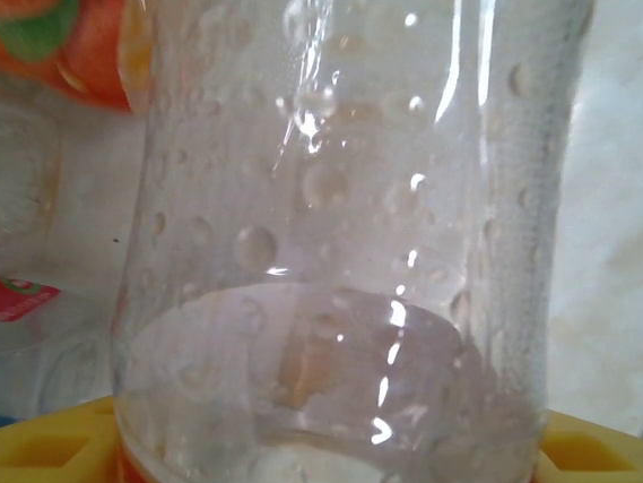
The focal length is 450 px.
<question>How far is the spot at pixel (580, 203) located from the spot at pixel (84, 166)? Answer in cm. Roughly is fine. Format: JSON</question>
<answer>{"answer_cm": 18}</answer>
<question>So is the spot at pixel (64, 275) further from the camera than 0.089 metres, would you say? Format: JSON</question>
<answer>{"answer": true}</answer>
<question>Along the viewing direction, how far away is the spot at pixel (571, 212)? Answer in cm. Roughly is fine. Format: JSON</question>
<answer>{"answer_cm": 17}</answer>
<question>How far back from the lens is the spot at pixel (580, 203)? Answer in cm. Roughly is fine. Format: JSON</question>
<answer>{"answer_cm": 17}</answer>
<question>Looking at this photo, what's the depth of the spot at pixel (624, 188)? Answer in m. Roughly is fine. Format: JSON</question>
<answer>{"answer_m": 0.17}</answer>
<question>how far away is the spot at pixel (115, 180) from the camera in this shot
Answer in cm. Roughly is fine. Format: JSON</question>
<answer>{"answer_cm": 16}</answer>
